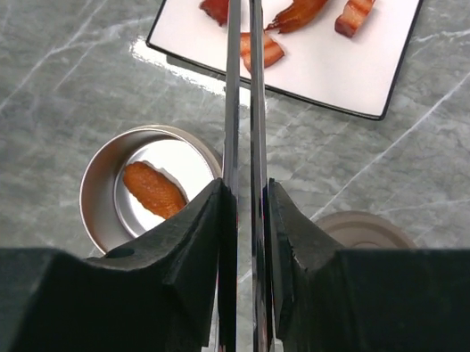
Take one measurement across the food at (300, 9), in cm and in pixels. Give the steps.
Actual size: about 2.2 cm
Edge pixels: (292, 3), (312, 19)
Apparent size = sqrt((312 - 292)^2 + (19 - 3)^2) = 26 px
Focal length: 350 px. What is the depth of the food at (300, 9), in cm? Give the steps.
Distance = focal length * actual size / apparent size = 350 * 2.2 / 26 = 29.6 cm
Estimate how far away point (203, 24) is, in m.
0.310
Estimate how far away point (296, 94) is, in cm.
29.8
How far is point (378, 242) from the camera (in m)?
0.290
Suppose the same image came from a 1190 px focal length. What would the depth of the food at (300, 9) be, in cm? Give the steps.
Distance = focal length * actual size / apparent size = 1190 * 2.2 / 26 = 100.7 cm
